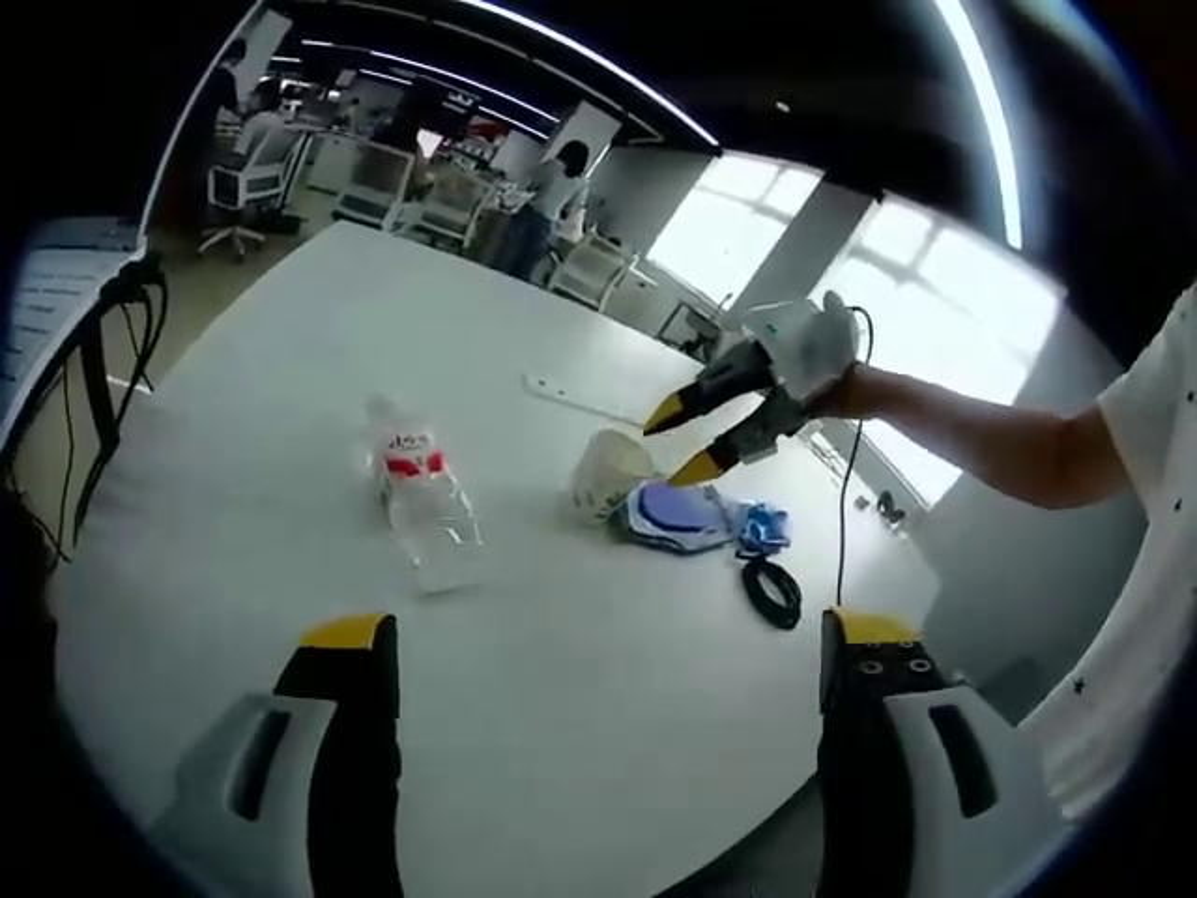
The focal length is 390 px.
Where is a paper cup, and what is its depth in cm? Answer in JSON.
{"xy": [612, 466], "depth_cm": 35.2}
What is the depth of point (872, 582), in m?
0.717
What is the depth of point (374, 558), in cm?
23.1
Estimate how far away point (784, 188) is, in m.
2.923
